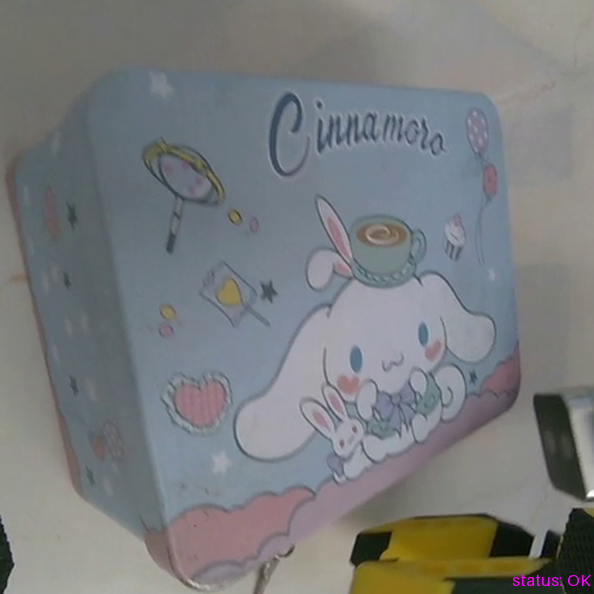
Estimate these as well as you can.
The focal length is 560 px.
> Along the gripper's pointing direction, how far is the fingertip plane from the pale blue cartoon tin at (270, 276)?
Approx. 6.8 centimeters
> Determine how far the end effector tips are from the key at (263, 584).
Approx. 17.0 centimeters
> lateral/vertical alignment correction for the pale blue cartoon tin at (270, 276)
Left 0.2 centimeters, up 2.2 centimeters
